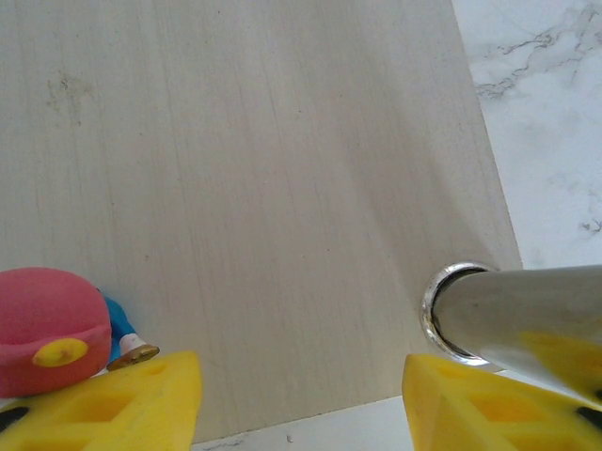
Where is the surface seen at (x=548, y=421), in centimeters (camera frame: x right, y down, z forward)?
(4.1, 3.2, 6.1)

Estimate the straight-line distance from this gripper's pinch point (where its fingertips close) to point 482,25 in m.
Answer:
0.21

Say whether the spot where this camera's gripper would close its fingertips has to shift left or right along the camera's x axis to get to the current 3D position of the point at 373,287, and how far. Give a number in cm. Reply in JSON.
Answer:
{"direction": "right", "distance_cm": 3.2}

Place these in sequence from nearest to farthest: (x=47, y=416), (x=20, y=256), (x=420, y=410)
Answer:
(x=47, y=416) < (x=420, y=410) < (x=20, y=256)

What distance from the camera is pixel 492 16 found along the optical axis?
203mm

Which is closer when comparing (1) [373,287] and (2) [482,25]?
(1) [373,287]

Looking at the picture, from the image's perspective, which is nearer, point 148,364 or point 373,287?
point 148,364

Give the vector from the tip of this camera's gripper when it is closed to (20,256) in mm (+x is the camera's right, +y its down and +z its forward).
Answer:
(-102, -26, 39)

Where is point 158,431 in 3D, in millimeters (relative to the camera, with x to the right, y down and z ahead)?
(-27, 38, 68)

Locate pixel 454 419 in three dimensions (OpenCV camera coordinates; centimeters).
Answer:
(2.7, 3.3, 6.4)

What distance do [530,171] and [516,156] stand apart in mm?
11

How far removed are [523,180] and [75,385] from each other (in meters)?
0.21

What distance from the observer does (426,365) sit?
8.1cm

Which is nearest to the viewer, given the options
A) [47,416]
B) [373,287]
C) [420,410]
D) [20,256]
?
[47,416]

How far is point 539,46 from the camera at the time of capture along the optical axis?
20.3 centimetres

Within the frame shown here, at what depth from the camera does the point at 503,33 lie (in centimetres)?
20.3

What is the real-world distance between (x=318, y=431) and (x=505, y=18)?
23.8 centimetres

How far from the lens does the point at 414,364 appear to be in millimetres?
86

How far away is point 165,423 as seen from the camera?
7.1 cm

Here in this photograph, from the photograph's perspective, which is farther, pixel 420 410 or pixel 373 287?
pixel 373 287

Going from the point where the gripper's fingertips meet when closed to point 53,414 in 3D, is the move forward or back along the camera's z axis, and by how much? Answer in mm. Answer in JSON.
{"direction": "back", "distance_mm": 31}

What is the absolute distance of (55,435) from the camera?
0.06 m

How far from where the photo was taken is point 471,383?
0.07 meters

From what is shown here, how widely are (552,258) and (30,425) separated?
0.706 feet

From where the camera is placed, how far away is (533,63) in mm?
202

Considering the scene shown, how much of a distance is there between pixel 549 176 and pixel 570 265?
47mm

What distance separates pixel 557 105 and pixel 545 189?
4.8 centimetres
